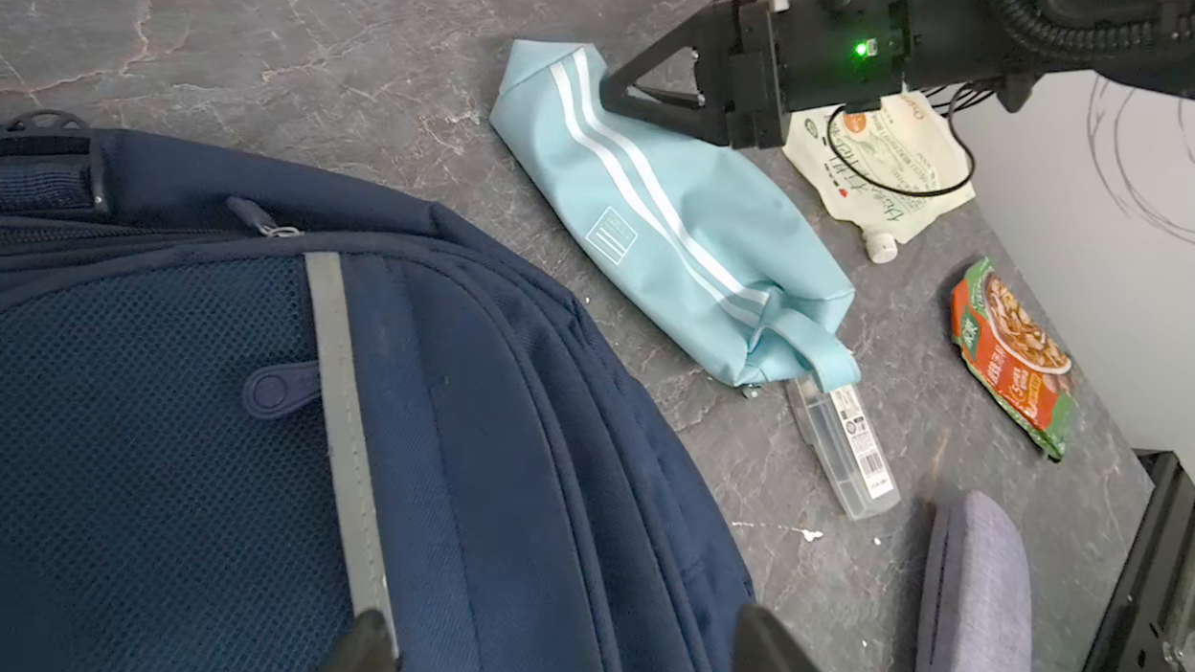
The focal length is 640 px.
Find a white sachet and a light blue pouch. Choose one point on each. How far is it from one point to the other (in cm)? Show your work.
White sachet: pixel (878, 163), depth ≈ 55.1 cm
Light blue pouch: pixel (669, 221), depth ≈ 37.0 cm
Gap in the image plane ≈ 21.6 cm
Depth gap = 55.1 - 37.0 = 18.1 cm
Distance = sqrt(gap in the image plane^2 + depth gap^2) = sqrt(21.6^2 + 18.1^2) = 28.2 cm
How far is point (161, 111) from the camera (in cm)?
28.9
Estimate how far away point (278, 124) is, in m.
0.31
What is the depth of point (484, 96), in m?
0.38
